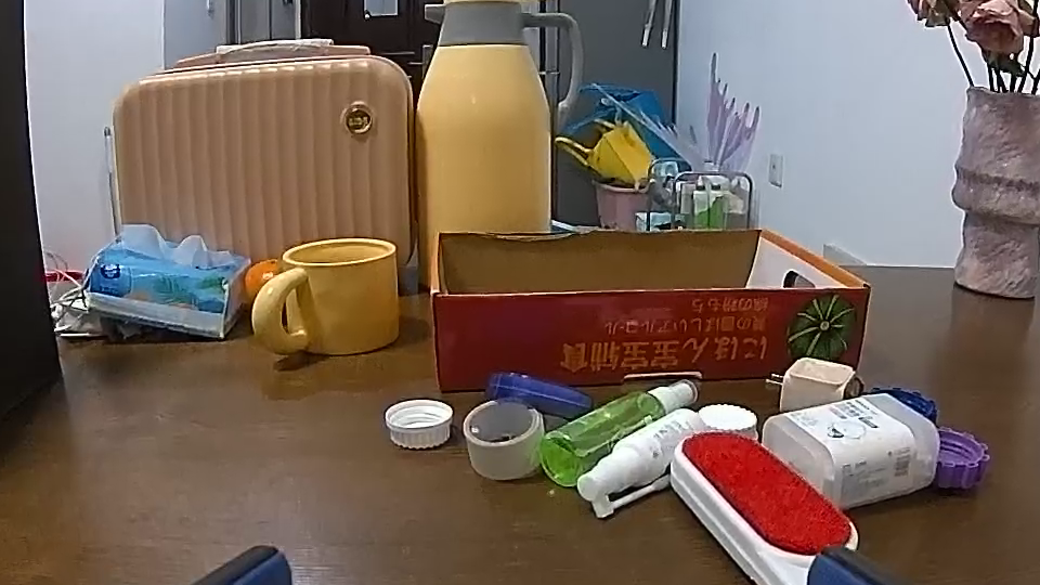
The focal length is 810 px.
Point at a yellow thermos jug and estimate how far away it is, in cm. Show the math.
Location: (485, 161)
Edges: (416, 131), (550, 146)
Apparent size = √((550 - 416)² + (146 - 131)²) = 135 px
Physical size ≈ 13.5 cm
Distance from the camera = focal length · physical size / apparent size = 810 · 13.5 / 135 = 81.0 cm
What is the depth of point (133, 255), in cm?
65.0
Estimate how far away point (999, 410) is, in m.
0.541
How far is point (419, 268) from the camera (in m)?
0.826
